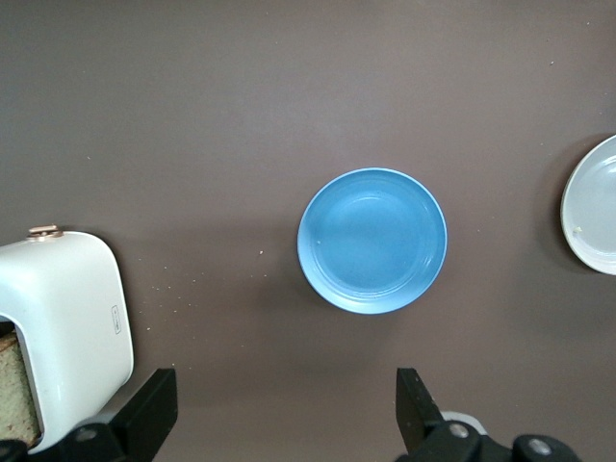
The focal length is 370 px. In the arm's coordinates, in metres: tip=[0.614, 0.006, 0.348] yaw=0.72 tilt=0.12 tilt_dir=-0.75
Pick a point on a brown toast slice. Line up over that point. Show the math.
Brown toast slice: at (14, 384)
Going straight down, the gripper lands at: (299, 229)
Gap right in the picture ≈ -0.283 m
Gap up in the picture ≈ -0.121 m
Picture right, in the arm's axes = (cos(yaw), sin(yaw)) = (cos(0.72), sin(0.72)) = (0.752, 0.659)
Picture up, in the arm's axes = (-sin(yaw), cos(yaw)) = (-0.659, 0.752)
Move = gap right × picture right + gap up × picture up = -0.283 × (0.752, 0.659) + (-0.121) × (-0.659, 0.752) = (-0.133, -0.277) m
Target = tip + move = (0.614, 0.006) + (-0.133, -0.277) = (0.481, -0.271) m
Length of the move = √((-0.133)² + (-0.277)²) = 0.307 m
Lined up before the move (within 0.02 m)? 0.307 ≥ 0.02, so no
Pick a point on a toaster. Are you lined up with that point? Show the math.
Toaster: at (67, 328)
Going straight down, the gripper lands at: (299, 229)
Gap right in the picture ≈ -0.246 m
Gap up in the picture ≈ -0.079 m
Picture right, in the arm's axes = (cos(yaw), sin(yaw)) = (cos(0.72), sin(0.72)) = (0.752, 0.659)
Picture up, in the arm's axes = (-sin(yaw), cos(yaw)) = (-0.659, 0.752)
Move = gap right × picture right + gap up × picture up = -0.246 × (0.752, 0.659) + (-0.079) × (-0.659, 0.752) = (-0.133, -0.222) m
Target = tip + move = (0.614, 0.006) + (-0.133, -0.222) = (0.481, -0.216) m
Length of the move = √((-0.133)² + (-0.222)²) = 0.259 m
Lined up (within 0.02 m)? 0.259 ≥ 0.02, so no
